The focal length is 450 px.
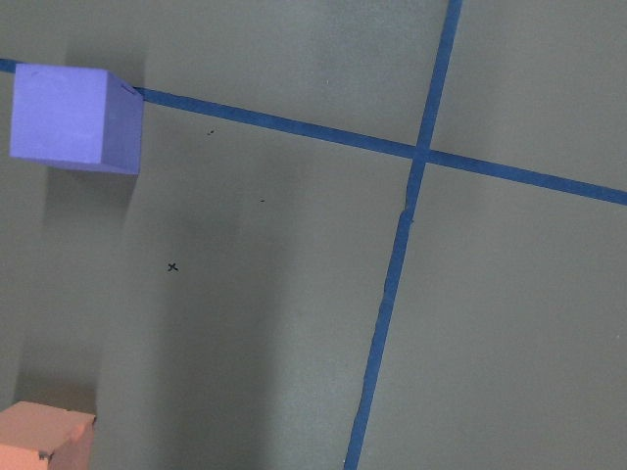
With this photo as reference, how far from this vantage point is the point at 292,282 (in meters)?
0.345

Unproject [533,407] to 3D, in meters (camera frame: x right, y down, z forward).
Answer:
(0.168, 0.134, 0.347)

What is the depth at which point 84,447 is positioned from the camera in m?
0.337

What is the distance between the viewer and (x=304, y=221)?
34.5cm

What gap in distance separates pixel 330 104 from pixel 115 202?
0.590 feet

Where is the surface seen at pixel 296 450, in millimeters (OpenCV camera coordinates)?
(-14, 167, 347)

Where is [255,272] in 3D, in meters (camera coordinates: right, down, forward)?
(-0.045, 0.030, 0.345)

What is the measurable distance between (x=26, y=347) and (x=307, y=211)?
239 millimetres

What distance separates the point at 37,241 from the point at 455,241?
31.8 centimetres

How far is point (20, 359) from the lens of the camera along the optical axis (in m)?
0.347

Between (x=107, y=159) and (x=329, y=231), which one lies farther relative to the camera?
(x=329, y=231)

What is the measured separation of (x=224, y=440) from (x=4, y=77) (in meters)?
0.325

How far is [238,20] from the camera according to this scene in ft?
1.123

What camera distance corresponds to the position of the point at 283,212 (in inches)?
13.57

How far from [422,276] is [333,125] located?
133 mm

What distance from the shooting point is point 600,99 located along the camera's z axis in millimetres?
343

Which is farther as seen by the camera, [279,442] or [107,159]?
[279,442]

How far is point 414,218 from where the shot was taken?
0.345 metres

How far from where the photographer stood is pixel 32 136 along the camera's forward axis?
0.285 m

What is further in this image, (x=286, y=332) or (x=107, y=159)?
(x=286, y=332)

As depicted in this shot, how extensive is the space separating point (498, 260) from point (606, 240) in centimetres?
8.4
